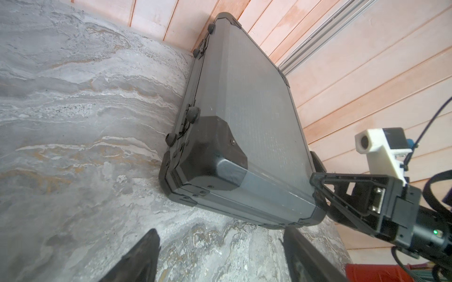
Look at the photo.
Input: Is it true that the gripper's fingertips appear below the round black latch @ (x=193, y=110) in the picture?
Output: Yes.
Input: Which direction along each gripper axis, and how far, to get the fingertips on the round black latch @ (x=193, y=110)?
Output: Shift 27 mm to the left, 47 mm up and 87 mm forward.
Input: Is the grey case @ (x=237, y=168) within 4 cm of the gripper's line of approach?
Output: Yes
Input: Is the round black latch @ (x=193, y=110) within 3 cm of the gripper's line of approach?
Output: No
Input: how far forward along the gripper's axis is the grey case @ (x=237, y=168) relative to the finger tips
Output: 44 mm from the fingertips.
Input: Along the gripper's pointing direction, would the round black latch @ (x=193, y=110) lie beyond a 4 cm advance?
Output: Yes
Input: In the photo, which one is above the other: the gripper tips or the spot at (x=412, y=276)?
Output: In the photo, the gripper tips are above the spot at (x=412, y=276).
